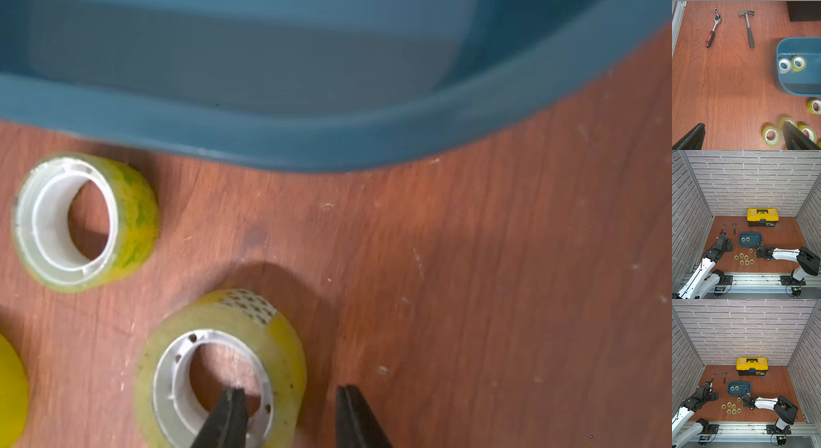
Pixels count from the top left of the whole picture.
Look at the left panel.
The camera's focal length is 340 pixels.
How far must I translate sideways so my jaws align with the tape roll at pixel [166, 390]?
left: 0.04 meters

